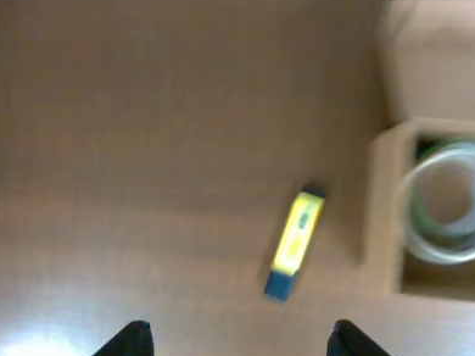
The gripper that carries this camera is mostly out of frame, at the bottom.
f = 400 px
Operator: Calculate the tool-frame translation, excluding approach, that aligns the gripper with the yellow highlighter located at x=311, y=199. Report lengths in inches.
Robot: It's 2.4 in right and 3.7 in down in the gripper's frame.
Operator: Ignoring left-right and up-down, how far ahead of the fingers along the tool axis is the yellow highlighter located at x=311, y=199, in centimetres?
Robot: That'd be 27.5 cm.
